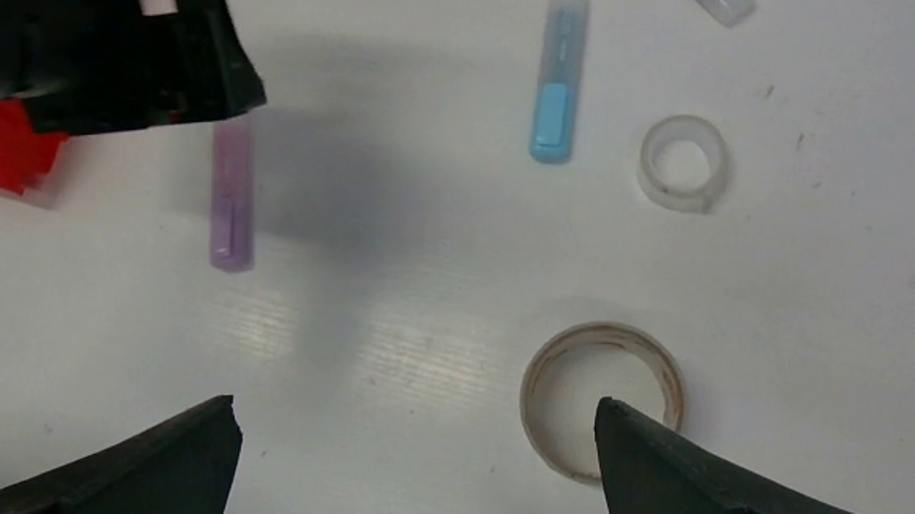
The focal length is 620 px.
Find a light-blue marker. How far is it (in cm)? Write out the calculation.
Position in the image: (568, 3)
Endpoints: (541, 72), (578, 76)
Size in pixels = sqrt((578 - 541)^2 + (76 - 72)^2) = 37 px
Physical size ≈ 2.4 cm
Distance from the camera = focal length * physical size / size in pixels = 620 * 2.4 / 37 = 40.2 cm
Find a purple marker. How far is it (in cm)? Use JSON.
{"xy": [232, 230], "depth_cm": 41.3}
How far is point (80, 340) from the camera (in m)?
0.434
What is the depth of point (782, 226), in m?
0.358
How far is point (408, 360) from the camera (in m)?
0.387
